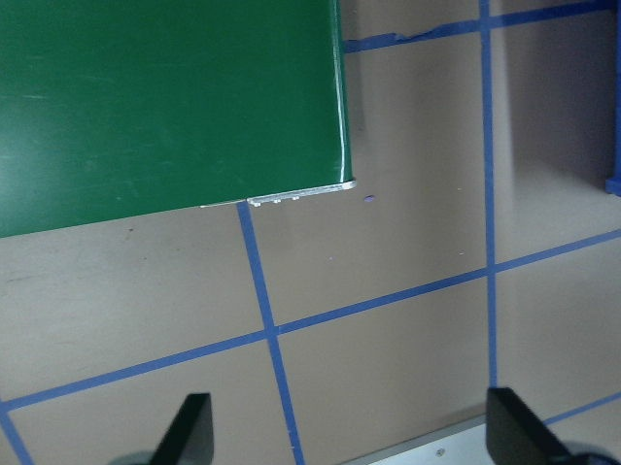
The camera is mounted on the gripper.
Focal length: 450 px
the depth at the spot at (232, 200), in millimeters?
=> 308
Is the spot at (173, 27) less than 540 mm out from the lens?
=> yes
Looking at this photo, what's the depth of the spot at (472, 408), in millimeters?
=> 534
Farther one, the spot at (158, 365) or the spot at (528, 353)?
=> spot at (528, 353)
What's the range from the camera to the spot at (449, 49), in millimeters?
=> 386
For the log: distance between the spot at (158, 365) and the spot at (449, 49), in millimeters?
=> 383
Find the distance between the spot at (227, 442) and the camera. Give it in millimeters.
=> 462
